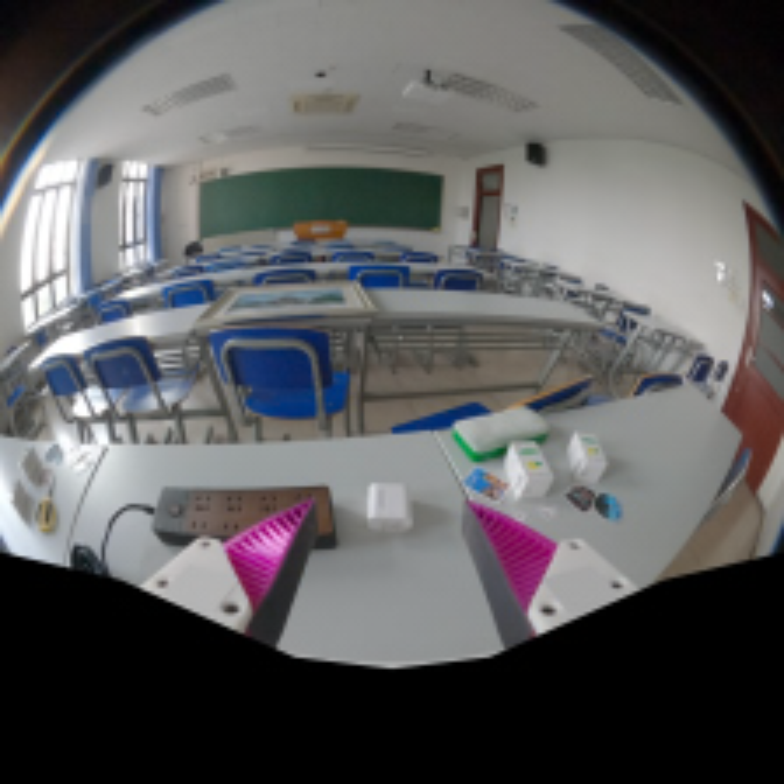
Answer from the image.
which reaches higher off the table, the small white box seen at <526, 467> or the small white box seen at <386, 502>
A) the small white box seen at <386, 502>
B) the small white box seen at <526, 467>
B) the small white box seen at <526, 467>
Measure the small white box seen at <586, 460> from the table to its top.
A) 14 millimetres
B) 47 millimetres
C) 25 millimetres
B) 47 millimetres
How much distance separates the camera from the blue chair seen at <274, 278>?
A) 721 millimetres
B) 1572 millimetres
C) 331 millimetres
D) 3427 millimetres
B) 1572 millimetres
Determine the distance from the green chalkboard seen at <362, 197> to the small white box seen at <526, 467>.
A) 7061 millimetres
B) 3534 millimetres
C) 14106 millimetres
A) 7061 millimetres
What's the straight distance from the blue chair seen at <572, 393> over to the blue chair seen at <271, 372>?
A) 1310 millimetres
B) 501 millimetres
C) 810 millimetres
C) 810 millimetres
